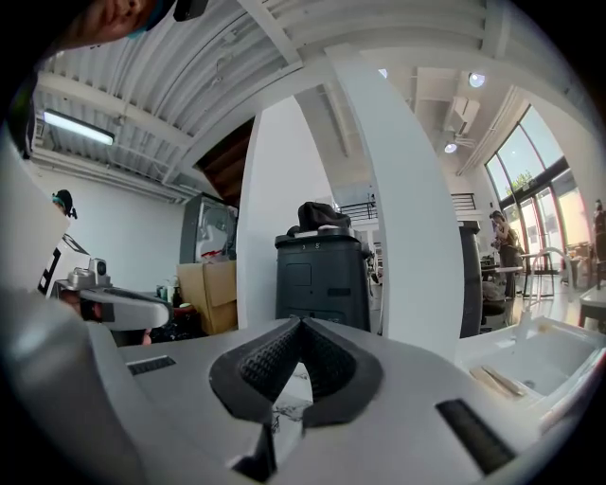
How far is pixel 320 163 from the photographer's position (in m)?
2.631

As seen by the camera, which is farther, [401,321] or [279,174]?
[279,174]

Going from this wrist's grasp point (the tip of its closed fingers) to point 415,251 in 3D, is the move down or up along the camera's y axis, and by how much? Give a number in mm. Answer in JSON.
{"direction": "up", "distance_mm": 39}

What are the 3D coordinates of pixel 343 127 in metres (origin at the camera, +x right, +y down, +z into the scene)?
(1.407, -4.163, 4.078)

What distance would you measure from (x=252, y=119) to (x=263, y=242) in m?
1.398

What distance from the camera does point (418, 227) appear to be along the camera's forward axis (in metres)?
0.301

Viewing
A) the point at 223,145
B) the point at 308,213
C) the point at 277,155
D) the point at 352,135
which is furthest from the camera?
the point at 352,135

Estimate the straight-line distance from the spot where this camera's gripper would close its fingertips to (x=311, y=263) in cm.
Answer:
64.5

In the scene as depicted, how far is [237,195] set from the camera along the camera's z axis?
2.189 metres

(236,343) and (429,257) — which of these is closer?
(236,343)

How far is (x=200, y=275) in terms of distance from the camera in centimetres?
72.4

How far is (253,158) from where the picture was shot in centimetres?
95.2

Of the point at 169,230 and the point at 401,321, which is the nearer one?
the point at 401,321

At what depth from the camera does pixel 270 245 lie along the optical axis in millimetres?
1050

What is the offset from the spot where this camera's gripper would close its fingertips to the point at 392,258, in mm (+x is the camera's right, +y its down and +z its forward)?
(230, -22, 217)

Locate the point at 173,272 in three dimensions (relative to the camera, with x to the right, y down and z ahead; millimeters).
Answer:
(-2683, 550, 2341)

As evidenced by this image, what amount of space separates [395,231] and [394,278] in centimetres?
11.9

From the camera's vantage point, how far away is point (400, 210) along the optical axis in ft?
1.066

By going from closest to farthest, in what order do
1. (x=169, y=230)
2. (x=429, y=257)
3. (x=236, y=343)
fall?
(x=236, y=343) → (x=429, y=257) → (x=169, y=230)

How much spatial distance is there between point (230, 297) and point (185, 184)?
2.523 metres

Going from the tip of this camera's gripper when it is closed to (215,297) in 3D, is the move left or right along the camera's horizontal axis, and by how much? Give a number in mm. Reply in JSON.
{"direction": "left", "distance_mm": 510}

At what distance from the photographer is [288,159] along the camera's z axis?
142.9 centimetres

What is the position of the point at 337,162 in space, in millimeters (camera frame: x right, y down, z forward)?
(1453, -3527, 5456)

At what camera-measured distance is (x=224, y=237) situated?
161.5 centimetres

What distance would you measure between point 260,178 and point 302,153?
117.6 centimetres

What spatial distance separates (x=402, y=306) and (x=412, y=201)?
0.883 feet

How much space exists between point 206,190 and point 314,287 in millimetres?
2884
